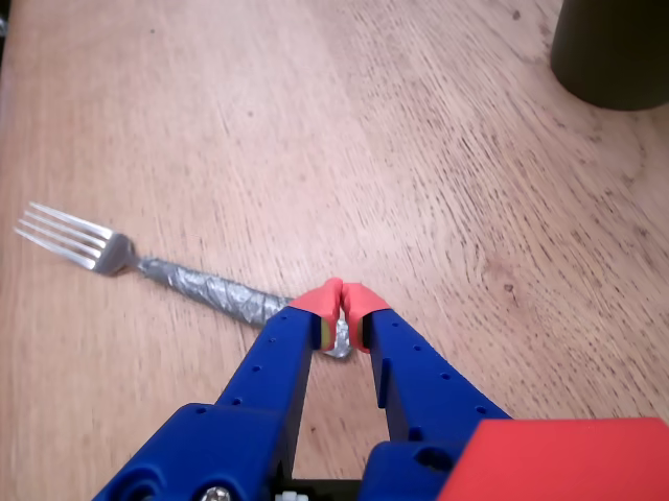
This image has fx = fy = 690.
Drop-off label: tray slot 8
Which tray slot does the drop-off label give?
Slot 8
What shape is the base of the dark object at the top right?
Its base looks round.
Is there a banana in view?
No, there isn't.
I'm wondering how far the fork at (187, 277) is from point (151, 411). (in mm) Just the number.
51
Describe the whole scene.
A metal fork with a silvery wrapped handle lies on a wooden surface. A dark, rounded object stands at the top right, partly out of view. Blue gripper fingers with red tips reach in from the bottom, over the end of the fork's handle.
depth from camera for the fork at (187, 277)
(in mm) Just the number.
252
